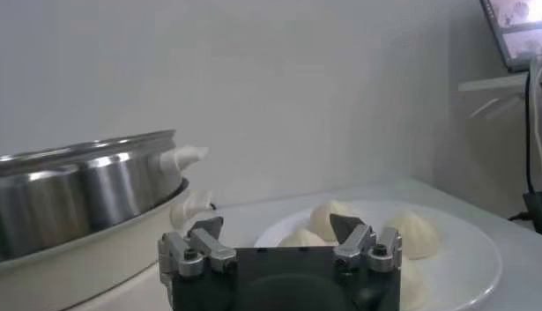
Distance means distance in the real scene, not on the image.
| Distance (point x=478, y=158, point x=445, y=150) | 0.100 m. |
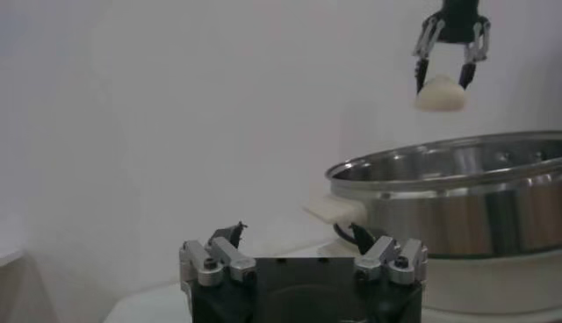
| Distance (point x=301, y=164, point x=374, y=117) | 0.221 m. |
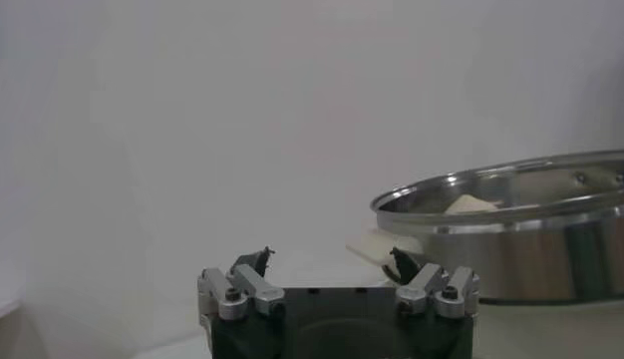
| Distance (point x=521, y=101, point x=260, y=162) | 0.615 m. |
